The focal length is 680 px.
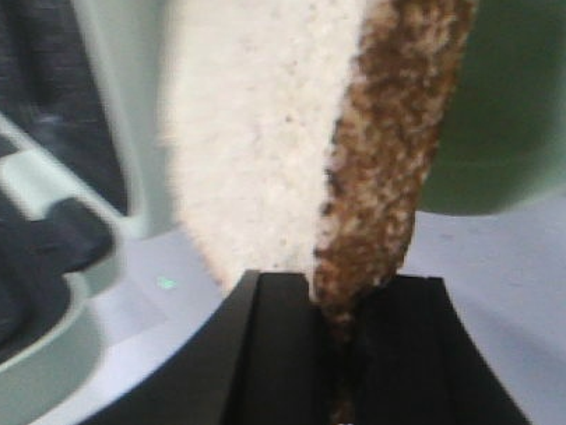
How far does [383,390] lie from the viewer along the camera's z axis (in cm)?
8.5

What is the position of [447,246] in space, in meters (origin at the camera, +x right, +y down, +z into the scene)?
(0.050, 0.010, 0.206)

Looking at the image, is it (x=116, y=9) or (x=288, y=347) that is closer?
(x=288, y=347)

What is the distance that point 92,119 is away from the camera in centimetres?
25.5

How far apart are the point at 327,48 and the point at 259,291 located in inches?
1.66

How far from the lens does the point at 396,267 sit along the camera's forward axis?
0.10 meters

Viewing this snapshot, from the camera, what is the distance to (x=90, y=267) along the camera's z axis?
0.931ft

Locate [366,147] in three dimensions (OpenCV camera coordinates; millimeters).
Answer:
(11, -9, 93)

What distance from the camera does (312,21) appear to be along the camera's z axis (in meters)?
0.12

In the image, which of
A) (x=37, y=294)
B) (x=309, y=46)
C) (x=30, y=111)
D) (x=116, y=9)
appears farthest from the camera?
(x=30, y=111)

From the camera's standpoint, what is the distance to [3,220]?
1.074 ft

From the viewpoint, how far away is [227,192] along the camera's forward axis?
0.520 feet

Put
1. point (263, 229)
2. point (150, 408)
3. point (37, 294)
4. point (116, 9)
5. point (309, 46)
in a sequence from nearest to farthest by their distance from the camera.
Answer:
point (150, 408), point (309, 46), point (263, 229), point (116, 9), point (37, 294)

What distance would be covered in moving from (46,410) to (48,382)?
0.037 feet

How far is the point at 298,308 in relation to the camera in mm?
105

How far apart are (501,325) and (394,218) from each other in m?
0.12

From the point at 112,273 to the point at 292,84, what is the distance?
0.19m

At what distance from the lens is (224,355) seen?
0.09 metres

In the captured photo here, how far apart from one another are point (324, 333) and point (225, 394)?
0.03 meters

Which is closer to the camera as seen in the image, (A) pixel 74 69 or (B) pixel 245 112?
(B) pixel 245 112

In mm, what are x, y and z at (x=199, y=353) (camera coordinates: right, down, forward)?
(-11, 18, 91)

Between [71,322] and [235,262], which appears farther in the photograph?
[71,322]

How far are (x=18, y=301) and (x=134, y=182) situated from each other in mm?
67
